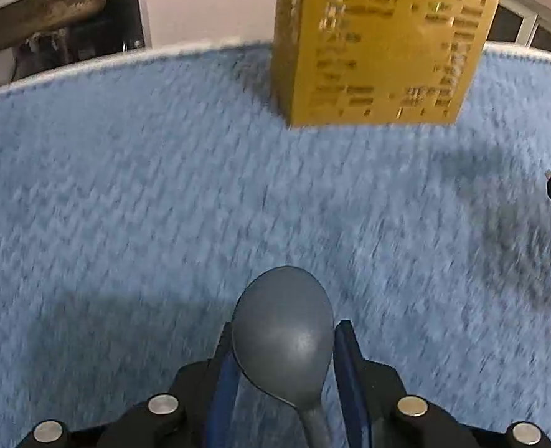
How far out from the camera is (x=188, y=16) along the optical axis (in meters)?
0.99

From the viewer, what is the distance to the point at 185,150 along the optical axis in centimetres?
26.4

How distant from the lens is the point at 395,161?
0.882ft

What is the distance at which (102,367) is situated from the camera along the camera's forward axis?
16.7 centimetres

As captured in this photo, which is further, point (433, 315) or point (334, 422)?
point (433, 315)

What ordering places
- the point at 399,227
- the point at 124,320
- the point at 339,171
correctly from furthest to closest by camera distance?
the point at 339,171 > the point at 399,227 > the point at 124,320

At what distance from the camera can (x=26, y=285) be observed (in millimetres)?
191

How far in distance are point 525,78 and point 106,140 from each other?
48.6 cm

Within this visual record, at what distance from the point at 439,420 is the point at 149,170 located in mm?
232

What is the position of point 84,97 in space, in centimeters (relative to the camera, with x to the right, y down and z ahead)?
(-17.4, -11.6, 30.6)

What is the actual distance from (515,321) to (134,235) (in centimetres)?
23.3

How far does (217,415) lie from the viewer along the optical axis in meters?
0.08

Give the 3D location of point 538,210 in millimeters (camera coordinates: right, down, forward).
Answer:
(204, -12, 249)

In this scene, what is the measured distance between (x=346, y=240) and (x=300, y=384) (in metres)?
0.13

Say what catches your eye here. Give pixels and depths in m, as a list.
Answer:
- grey spoon [282, 334]: 0.107 m
- sink [37, 1]: 0.720 m
- blue knitted cloth [68, 215]: 0.224 m
- yellow perforated utensil holder [380, 48]: 0.241 m

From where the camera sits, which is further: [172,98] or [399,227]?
[172,98]

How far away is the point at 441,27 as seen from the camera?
0.23 m

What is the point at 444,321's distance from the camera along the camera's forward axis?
19.1 centimetres
